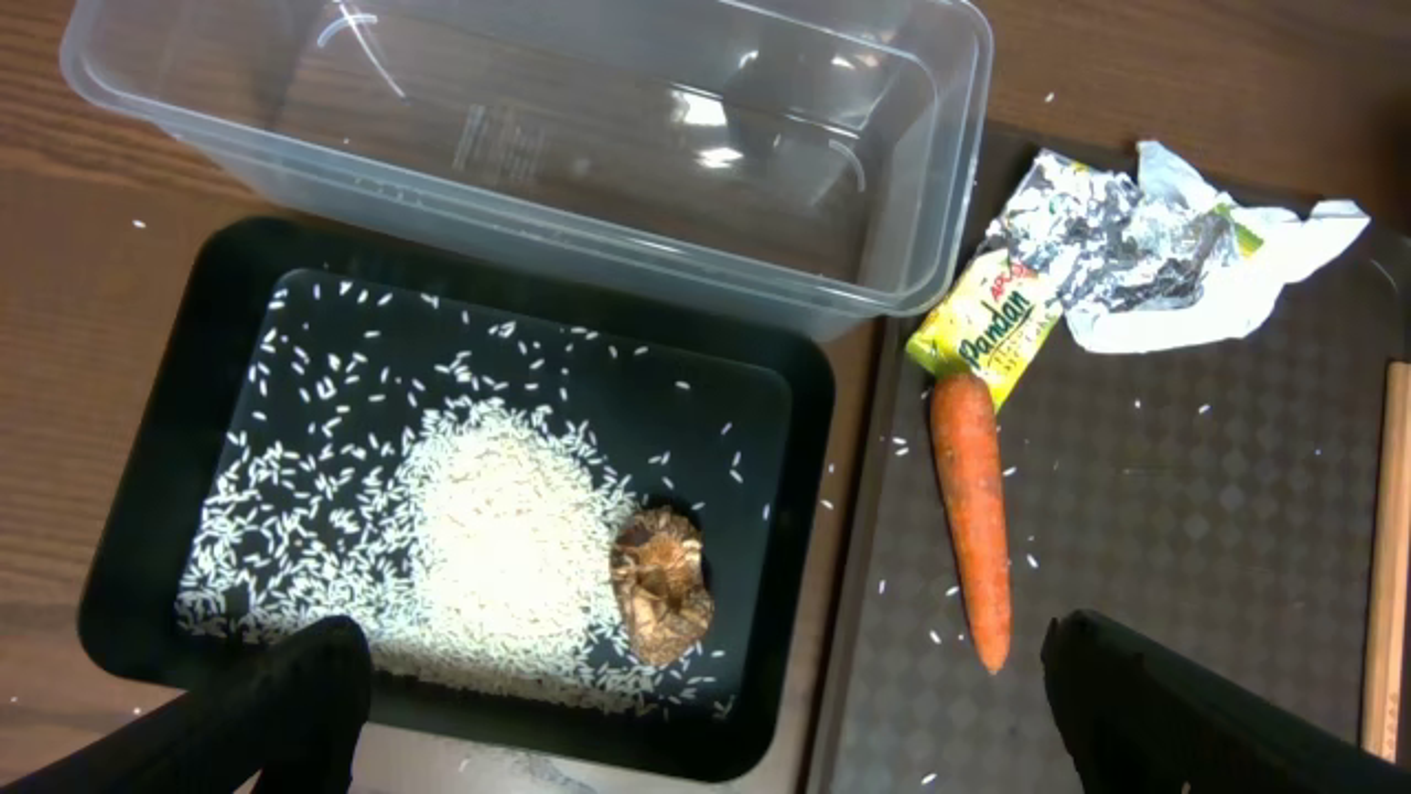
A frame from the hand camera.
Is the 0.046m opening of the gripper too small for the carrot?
No.

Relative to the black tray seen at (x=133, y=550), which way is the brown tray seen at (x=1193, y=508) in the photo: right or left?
Right.

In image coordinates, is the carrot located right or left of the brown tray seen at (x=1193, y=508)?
Left.

